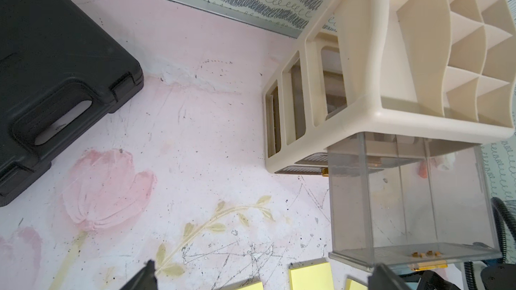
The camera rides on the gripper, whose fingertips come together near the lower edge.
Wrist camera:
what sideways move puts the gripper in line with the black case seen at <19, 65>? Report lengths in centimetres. Looks like 28.6 cm to the left.
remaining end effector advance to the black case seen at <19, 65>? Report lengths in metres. Close to 0.227 m.
